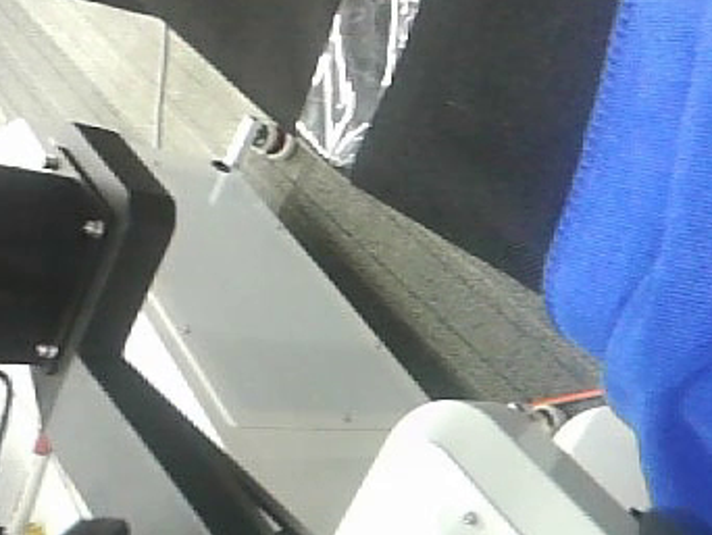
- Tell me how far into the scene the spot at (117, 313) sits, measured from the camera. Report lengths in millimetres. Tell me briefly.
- The distance between the lens and the spot at (117, 313) is 460 mm.
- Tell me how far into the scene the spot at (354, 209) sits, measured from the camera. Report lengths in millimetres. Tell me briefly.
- The distance between the lens and the spot at (354, 209) is 1227 mm.
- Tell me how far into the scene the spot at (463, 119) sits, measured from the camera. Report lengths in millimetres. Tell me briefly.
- The distance between the lens and the spot at (463, 119) is 344 mm.
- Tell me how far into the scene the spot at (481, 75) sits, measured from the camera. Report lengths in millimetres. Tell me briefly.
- The distance between the lens and the spot at (481, 75) is 340 mm.
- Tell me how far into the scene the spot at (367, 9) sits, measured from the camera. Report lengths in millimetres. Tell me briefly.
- The distance between the lens and the spot at (367, 9) is 383 mm.
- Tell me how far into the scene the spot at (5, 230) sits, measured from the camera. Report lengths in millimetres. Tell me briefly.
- The distance between the lens and the spot at (5, 230) is 440 mm.
